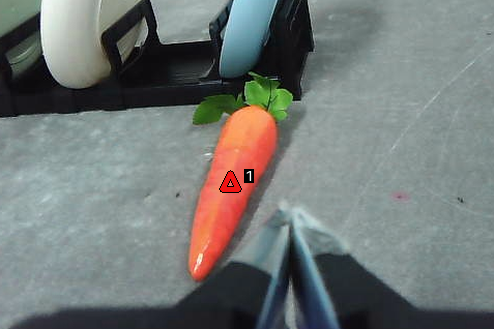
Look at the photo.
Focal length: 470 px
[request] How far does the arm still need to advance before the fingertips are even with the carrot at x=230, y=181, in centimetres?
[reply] 16 cm
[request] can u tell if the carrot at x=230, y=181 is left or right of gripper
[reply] left
